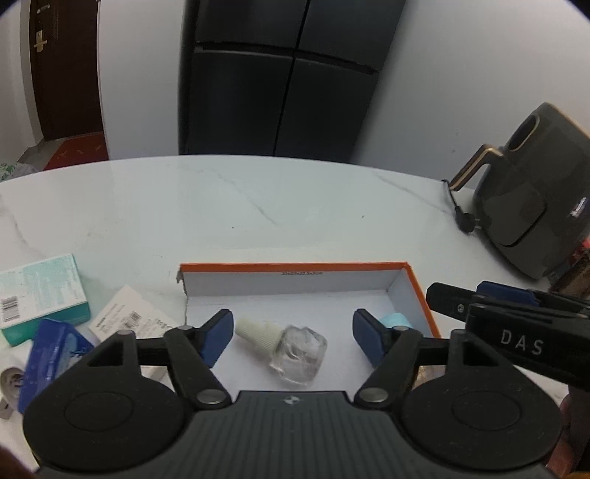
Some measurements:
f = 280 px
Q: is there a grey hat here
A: No
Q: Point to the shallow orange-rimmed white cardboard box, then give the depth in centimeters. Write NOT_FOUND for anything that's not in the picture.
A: (401, 290), 28 centimetres
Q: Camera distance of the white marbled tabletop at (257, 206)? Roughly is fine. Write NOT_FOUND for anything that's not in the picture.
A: Roughly 36 centimetres
